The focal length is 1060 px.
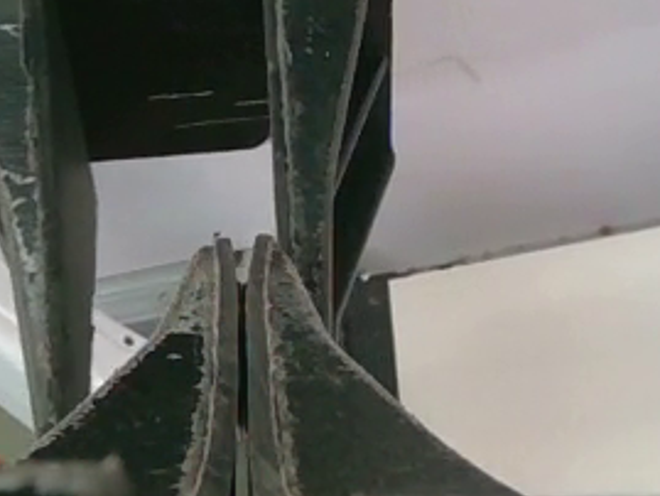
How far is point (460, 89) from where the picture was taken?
73.0 cm

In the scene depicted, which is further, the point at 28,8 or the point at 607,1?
the point at 607,1

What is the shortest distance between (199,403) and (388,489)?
0.02 m

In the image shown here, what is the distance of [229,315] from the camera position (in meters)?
0.12

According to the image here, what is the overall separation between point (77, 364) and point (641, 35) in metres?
0.61

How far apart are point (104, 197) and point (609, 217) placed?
37.3cm

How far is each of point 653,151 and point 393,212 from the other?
18.9 centimetres

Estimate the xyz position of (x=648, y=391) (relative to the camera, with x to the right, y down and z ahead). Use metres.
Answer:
(0.180, 0.080, 0.625)

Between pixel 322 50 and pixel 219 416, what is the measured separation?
0.09 m

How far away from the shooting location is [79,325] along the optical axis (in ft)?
0.55

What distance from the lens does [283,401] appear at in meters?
0.09

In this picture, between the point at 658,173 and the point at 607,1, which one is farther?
the point at 658,173

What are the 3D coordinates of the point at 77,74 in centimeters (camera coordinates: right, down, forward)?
(-5.0, -3.4, 20.2)

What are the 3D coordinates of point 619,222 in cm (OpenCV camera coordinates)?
(21.2, -2.1, 80.0)

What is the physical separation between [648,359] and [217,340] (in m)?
0.57

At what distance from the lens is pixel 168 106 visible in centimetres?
21.0

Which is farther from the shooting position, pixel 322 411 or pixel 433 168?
pixel 433 168

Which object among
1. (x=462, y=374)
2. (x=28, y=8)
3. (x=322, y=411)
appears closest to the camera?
(x=322, y=411)

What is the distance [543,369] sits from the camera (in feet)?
2.15

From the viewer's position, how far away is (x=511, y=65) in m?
0.72

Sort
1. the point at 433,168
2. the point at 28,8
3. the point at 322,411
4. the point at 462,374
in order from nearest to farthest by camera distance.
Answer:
the point at 322,411 → the point at 28,8 → the point at 462,374 → the point at 433,168

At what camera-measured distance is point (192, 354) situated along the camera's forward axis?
103 mm

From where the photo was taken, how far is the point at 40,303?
158 millimetres
